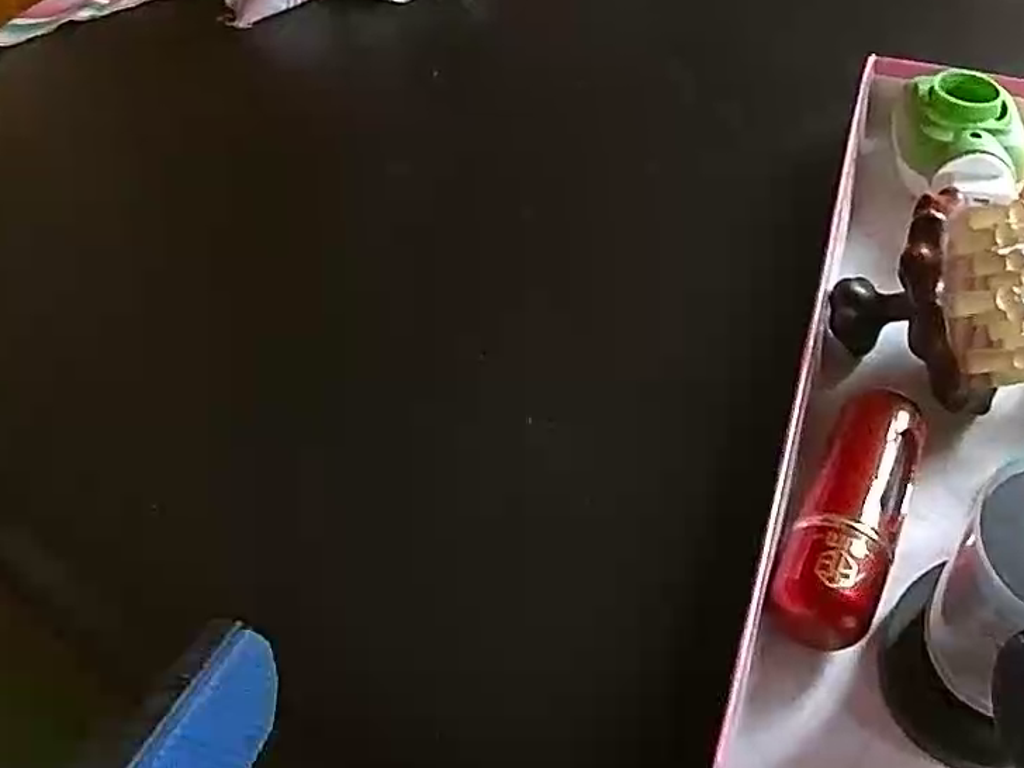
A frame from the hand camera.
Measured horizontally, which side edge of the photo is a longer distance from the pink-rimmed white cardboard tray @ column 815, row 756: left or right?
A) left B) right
A
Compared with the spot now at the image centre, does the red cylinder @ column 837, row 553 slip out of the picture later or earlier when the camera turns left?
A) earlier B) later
A
